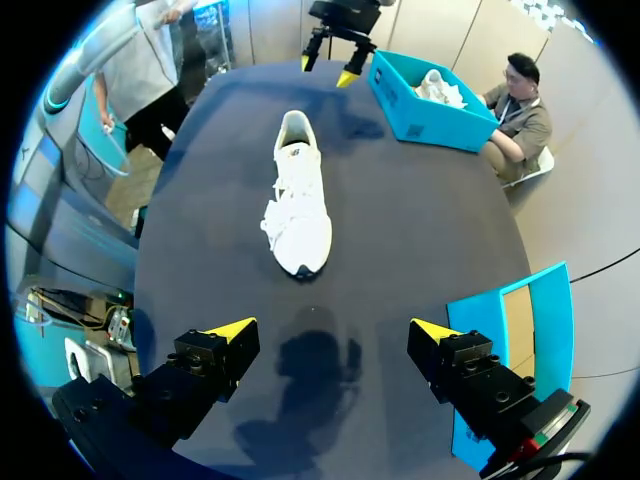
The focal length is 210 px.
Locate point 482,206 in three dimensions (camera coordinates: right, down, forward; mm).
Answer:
(380, -101, 438)

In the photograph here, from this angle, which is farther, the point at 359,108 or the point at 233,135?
the point at 359,108

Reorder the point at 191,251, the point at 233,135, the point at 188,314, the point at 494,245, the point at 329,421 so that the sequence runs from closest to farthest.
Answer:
the point at 329,421
the point at 188,314
the point at 191,251
the point at 494,245
the point at 233,135

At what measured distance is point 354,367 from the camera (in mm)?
300

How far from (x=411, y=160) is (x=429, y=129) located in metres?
0.106

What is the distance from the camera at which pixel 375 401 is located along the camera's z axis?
28.0 centimetres

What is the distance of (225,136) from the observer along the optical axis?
447mm

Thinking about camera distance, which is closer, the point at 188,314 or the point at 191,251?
the point at 188,314

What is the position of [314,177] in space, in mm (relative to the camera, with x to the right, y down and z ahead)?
(-32, -110, 327)

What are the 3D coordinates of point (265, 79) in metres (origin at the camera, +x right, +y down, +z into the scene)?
(-0.254, -0.614, 0.567)

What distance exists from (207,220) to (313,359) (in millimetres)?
325

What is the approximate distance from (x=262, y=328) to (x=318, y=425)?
197mm

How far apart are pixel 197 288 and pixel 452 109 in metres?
0.668

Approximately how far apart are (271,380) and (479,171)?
0.715 meters

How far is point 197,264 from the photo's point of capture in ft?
1.093

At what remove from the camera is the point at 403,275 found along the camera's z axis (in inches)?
14.18

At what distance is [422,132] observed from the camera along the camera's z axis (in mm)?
450

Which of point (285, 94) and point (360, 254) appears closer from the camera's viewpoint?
point (360, 254)

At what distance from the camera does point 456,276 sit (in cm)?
36.8

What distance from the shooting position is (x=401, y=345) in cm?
31.7

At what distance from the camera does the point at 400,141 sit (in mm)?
480

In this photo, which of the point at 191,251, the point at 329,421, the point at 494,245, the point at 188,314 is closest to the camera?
the point at 329,421

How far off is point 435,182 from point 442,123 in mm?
164
